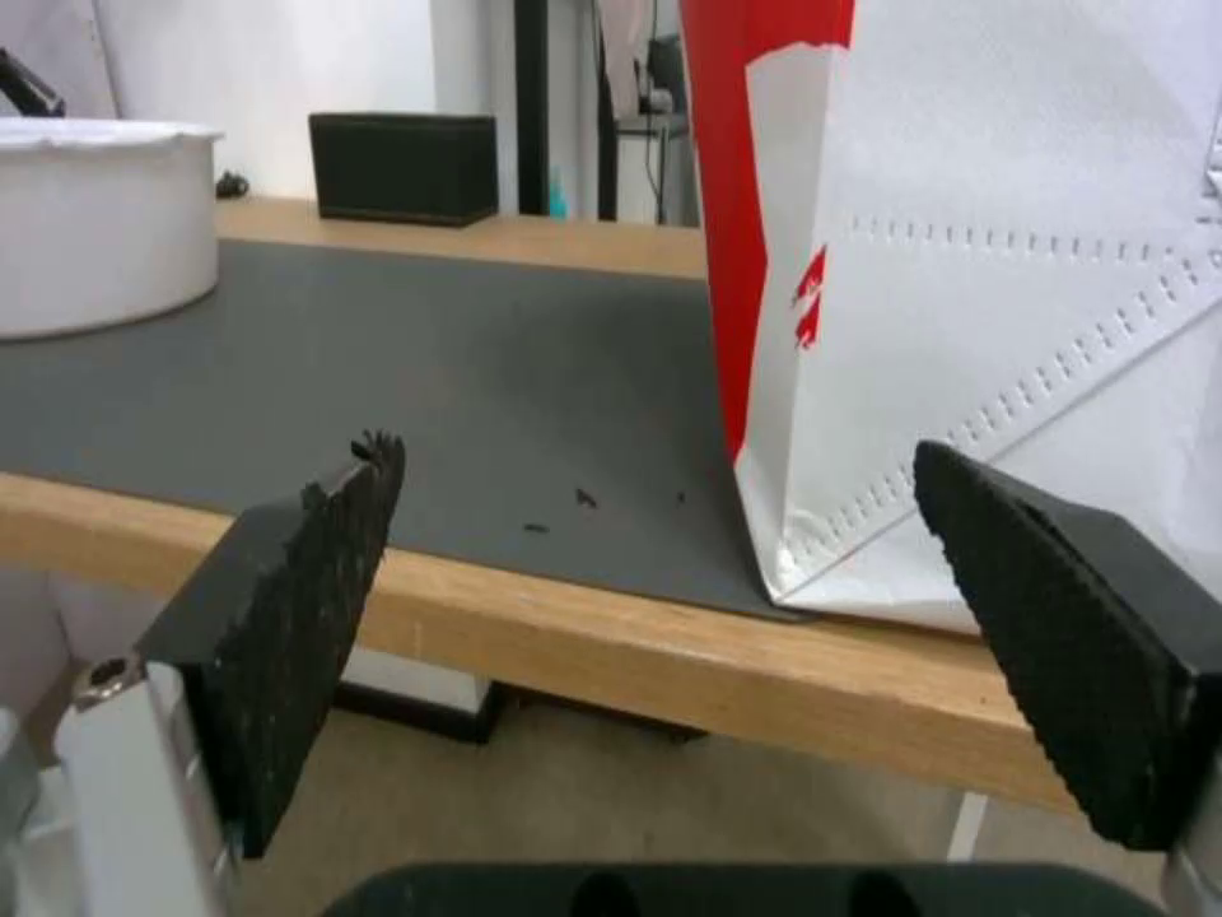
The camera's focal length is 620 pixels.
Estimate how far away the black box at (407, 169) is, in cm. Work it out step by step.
Actual span ~ 22.7 cm
Opposite edges: (314, 166), (496, 172)
Span in the image = sqrt((496 - 314)**2 + (172 - 166)**2) = 182 px
Depth = focal length * actual span / span in the image = 620 * 22.7 / 182 = 77.3 cm
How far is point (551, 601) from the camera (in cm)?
23.3
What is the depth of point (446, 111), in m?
0.877
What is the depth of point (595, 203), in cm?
158.1
